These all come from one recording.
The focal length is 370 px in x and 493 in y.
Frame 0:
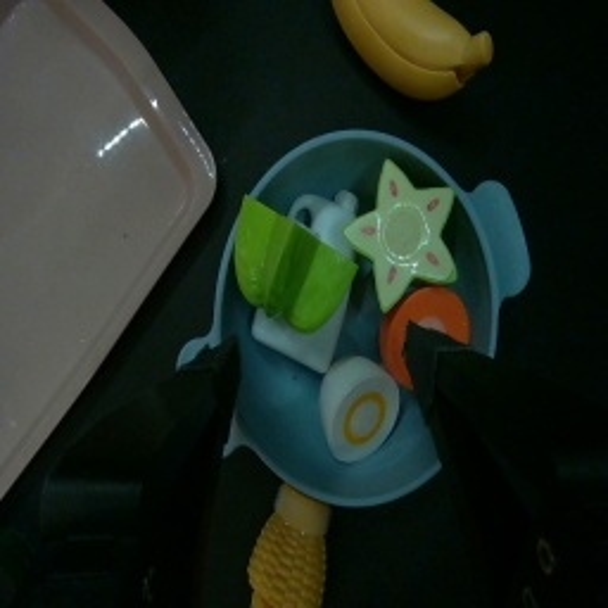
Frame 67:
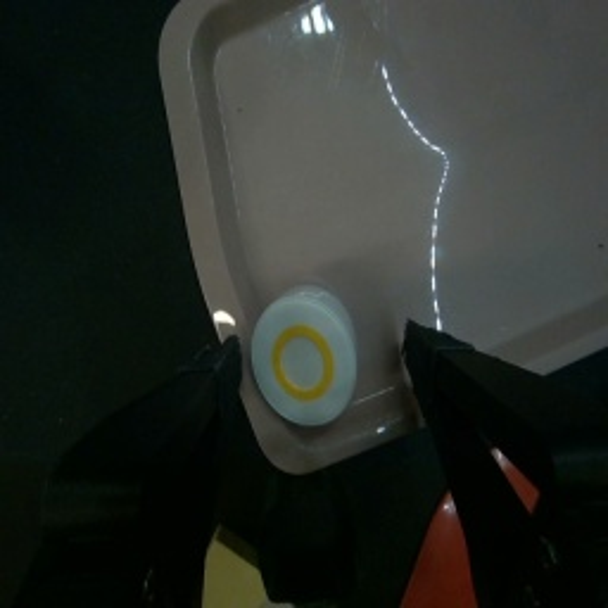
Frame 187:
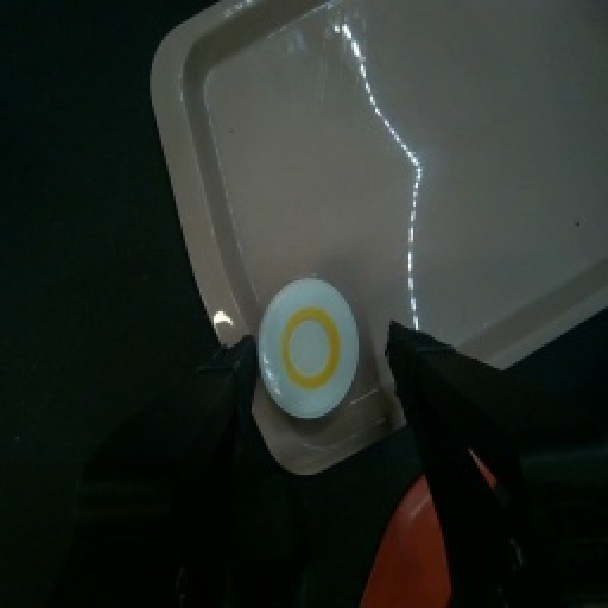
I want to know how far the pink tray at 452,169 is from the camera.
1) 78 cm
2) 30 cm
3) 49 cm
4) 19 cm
4

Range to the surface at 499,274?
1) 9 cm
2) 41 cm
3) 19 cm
3

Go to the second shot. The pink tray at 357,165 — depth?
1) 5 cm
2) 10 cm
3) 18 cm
3

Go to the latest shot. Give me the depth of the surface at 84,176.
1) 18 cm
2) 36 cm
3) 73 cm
1

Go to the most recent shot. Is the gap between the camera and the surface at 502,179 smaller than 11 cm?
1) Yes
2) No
2

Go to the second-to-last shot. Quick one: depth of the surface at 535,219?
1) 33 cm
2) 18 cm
2

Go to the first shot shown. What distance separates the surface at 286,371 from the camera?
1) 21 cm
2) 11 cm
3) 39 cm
1

